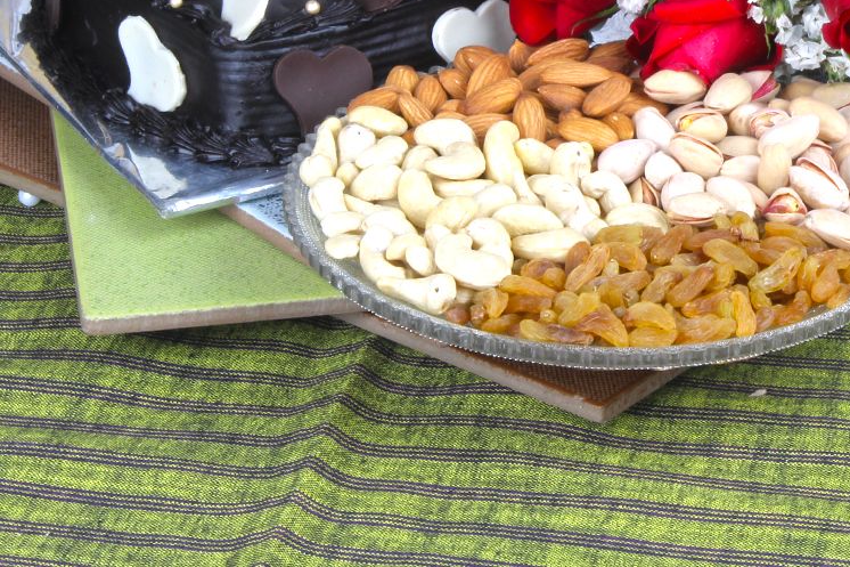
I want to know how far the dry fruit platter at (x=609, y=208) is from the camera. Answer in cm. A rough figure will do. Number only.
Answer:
71
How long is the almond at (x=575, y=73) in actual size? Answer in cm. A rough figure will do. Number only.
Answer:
2
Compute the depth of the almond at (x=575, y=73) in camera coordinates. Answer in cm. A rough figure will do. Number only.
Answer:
76
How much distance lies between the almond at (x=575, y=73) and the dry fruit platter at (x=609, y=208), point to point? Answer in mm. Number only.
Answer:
60
